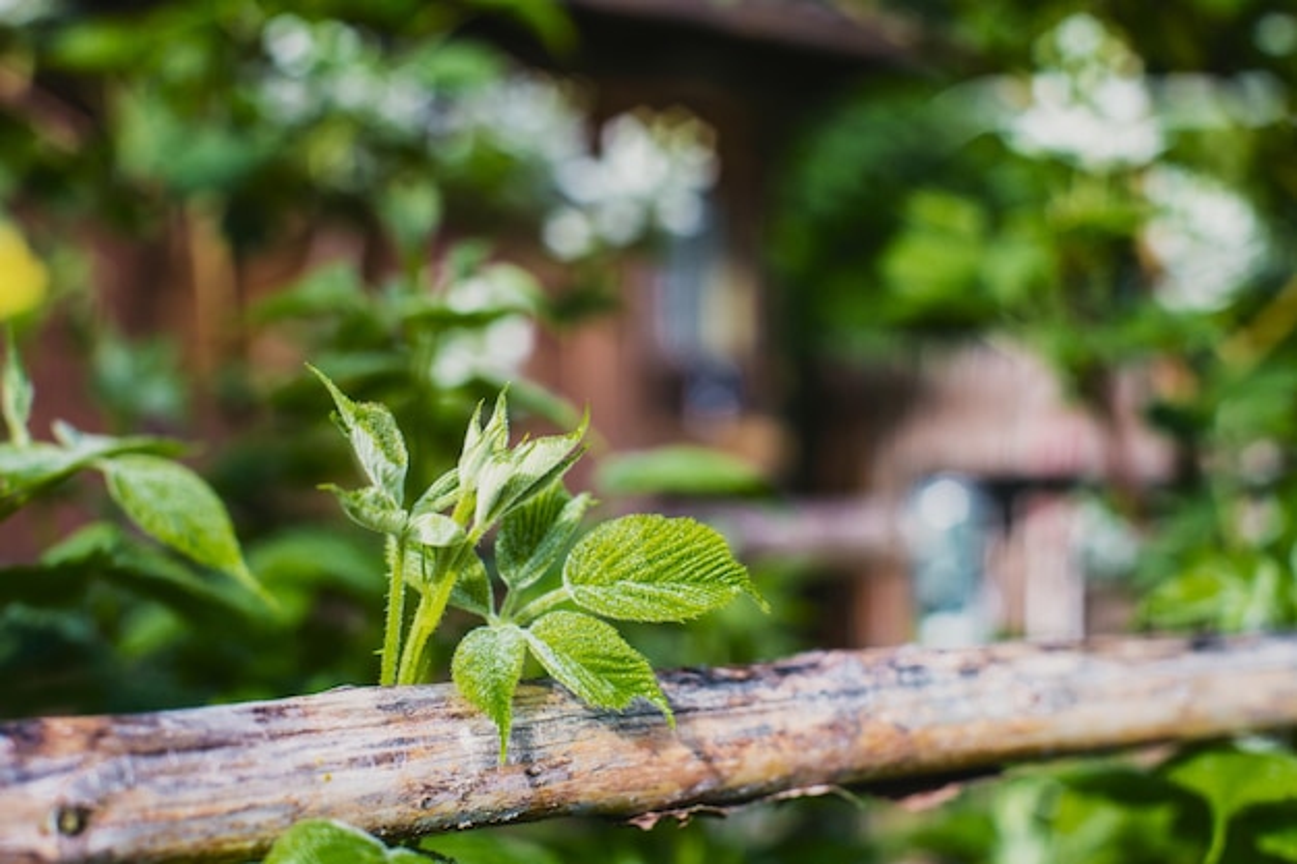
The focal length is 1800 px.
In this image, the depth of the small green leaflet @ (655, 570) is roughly 0.48 meters.
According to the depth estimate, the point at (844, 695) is 0.56 meters from the camera.
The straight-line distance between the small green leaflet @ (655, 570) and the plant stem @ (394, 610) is 0.07 meters.
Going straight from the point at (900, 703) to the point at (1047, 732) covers 0.07 meters.
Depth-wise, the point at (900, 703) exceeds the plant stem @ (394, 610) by 0.09 meters.
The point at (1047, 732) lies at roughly 0.61 meters from the camera.
